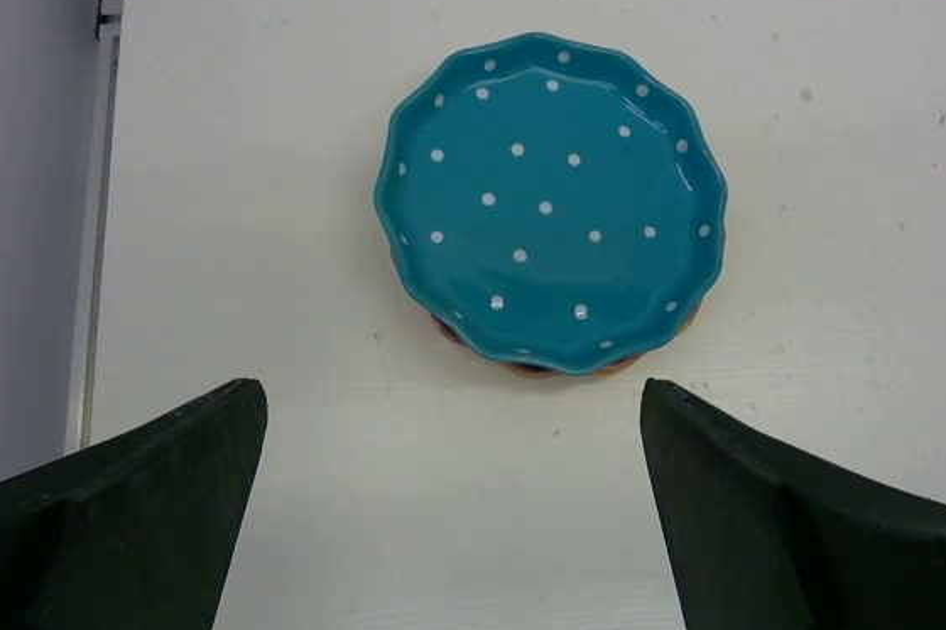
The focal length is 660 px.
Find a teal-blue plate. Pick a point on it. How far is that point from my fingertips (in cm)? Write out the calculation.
Where the fingertips would meet: pixel (449, 394), depth ≈ 14.9 cm
Teal-blue plate: pixel (551, 190), depth ≈ 37.0 cm
Ahead = object depth - fingertip depth = 37.0 - 14.9 = 22.1 cm
Right of the fingertips ≈ 4.8 cm
Down from the fingertips ≈ -9.0 cm
Distance = √(ahead² + right² + down²) = √(22.1² + 4.8² + (-9.0)²) = 24.3 cm
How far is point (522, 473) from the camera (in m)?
0.39
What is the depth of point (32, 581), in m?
0.07
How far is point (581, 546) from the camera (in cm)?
37.5
